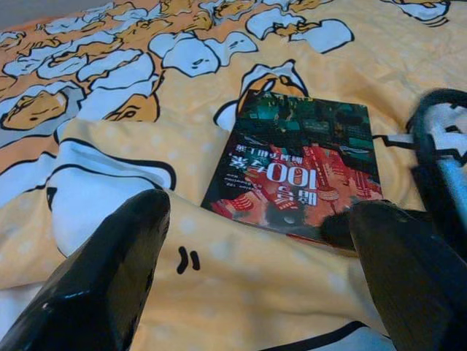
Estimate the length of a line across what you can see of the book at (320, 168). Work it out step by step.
Physical span ≈ 13.9 cm
Opposite edges: (227, 143), (380, 185)
Span in the image = √((380 - 227)² + (185 - 143)²) = 159 px
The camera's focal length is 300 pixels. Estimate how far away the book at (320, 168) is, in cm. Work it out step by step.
Distance = focal length × physical span / span in the image = 300 × 13.9 / 159 = 26.2 cm
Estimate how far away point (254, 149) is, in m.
0.273
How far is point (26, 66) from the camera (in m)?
0.634
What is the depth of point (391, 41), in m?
0.445
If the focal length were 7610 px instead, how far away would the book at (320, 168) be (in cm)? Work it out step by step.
Distance = focal length × physical span / span in the image = 7610 × 13.9 / 159 = 665.3 cm
